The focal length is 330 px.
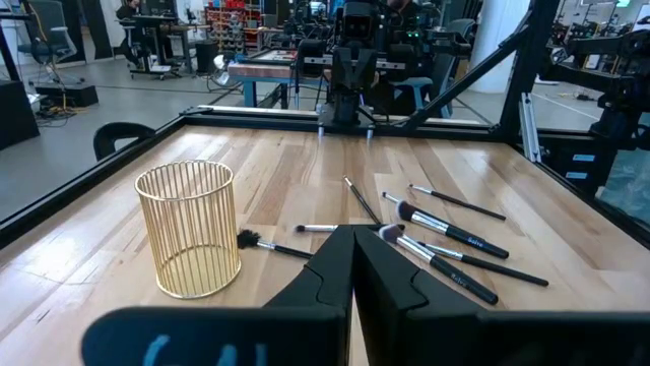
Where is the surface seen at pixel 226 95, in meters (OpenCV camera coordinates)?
(-1.113, -1.015, 3.640)

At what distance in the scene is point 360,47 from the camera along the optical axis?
0.538 m

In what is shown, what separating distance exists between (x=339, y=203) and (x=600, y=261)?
30.6 centimetres

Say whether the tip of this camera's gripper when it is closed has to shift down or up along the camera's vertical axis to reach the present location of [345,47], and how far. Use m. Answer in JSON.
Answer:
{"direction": "up", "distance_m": 0.245}

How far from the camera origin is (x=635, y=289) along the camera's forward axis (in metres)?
0.325

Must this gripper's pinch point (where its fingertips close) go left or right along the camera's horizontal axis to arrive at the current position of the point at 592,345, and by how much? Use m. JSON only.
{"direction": "right", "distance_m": 0.020}

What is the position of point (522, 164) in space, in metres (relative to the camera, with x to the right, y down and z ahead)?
(0.368, -0.043, 0.618)

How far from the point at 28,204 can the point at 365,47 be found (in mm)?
508

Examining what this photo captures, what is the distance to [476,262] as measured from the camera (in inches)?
13.66

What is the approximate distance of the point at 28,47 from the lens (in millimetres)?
3202

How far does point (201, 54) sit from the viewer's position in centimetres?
443.2

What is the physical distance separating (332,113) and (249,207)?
0.403 m

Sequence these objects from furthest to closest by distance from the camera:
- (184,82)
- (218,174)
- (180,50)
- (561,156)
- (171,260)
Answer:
(180,50) → (184,82) → (561,156) → (218,174) → (171,260)

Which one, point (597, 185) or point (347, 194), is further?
point (597, 185)

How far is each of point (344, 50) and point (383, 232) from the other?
11.88 inches

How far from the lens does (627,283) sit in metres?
0.332

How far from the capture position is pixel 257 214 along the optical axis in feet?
1.378

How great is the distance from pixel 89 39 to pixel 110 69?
18.70 inches

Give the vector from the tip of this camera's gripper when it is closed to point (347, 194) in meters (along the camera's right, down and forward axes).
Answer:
(0.019, -0.008, 0.369)

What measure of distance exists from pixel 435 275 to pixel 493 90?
3.912 metres

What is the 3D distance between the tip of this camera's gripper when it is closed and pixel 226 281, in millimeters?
231

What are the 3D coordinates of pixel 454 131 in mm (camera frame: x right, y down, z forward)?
(280, -121, 725)

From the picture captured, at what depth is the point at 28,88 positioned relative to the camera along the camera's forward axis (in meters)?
3.167

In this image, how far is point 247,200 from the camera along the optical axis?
44.8 centimetres

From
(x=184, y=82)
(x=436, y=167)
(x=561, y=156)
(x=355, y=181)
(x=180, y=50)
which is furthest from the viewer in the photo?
(x=180, y=50)

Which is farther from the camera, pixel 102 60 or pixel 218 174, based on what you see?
pixel 102 60

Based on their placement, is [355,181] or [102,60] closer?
[355,181]
